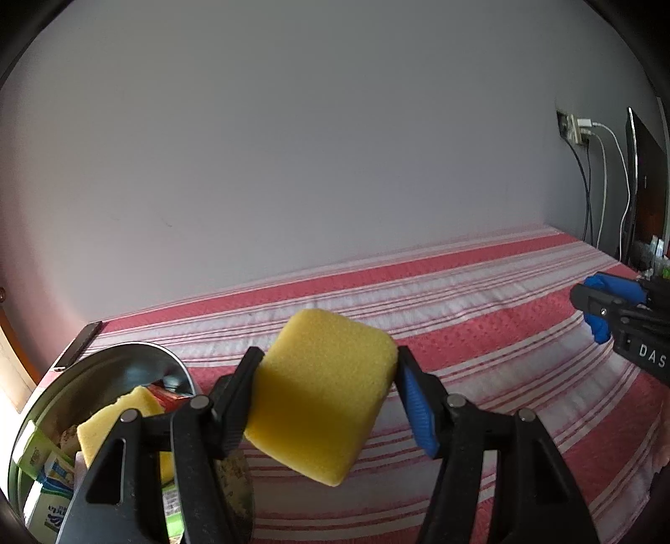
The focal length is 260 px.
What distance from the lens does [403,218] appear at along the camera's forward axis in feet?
1.29

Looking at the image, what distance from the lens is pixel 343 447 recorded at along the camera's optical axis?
0.07 m

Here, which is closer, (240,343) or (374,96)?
(240,343)

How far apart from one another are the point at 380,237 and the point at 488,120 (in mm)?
315

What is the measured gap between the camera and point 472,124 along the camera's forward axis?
1.069ft

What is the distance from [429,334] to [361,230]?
0.22m

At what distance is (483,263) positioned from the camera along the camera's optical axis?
322mm

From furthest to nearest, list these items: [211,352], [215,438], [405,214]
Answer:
[405,214]
[211,352]
[215,438]

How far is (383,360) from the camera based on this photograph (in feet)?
0.31

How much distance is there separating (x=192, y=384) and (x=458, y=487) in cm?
14.3

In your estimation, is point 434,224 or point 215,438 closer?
point 215,438

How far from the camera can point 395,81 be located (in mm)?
289

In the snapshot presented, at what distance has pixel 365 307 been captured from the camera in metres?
0.29

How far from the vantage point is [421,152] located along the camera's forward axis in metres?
0.35

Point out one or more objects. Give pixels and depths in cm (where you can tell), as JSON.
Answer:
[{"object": "round shiny metal bowl", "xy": [105, 368]}, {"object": "red-and-white striped bedspread", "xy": [482, 335], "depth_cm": 20.7}, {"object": "red packet", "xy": [172, 402], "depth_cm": 16.1}, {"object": "blue pouf", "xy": [599, 328]}, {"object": "yellow rectangular foam sponge", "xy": [323, 398], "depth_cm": 8.5}]

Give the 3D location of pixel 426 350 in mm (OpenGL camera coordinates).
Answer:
(88, -57, -209)

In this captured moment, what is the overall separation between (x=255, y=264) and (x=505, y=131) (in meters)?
0.53

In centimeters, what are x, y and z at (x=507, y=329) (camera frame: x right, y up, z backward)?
(17.6, -4.2, -20.3)
